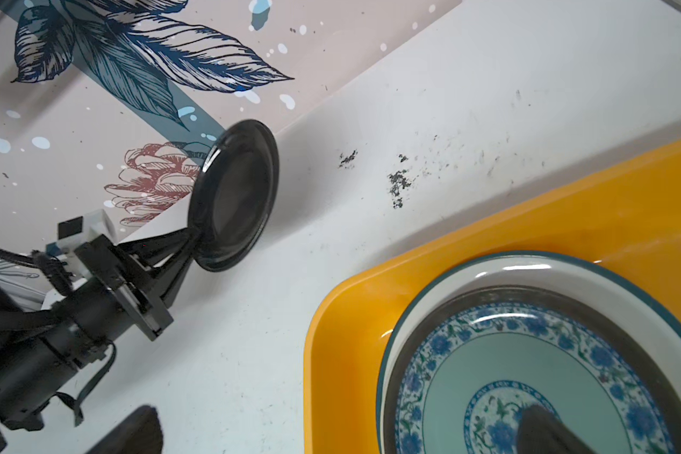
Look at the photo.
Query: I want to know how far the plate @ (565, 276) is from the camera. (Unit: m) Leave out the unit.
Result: 0.218
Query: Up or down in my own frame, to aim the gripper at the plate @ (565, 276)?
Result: down
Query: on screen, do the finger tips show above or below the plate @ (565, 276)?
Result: below
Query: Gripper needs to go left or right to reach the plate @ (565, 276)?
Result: right
